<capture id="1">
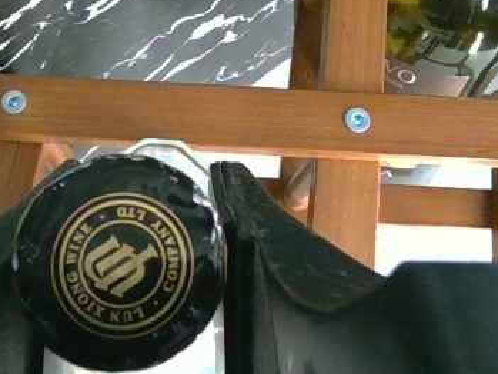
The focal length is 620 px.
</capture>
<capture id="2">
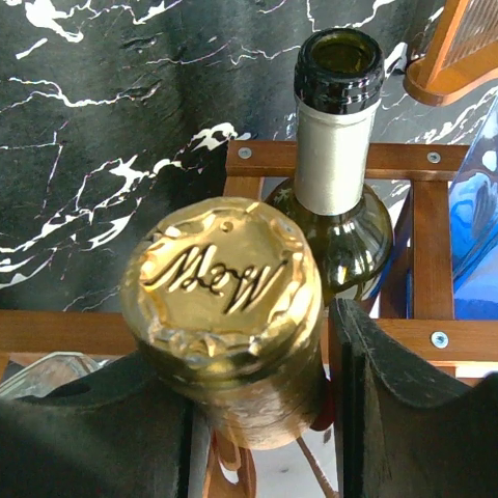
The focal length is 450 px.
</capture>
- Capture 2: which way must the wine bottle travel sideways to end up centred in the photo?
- left
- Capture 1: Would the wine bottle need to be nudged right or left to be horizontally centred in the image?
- right
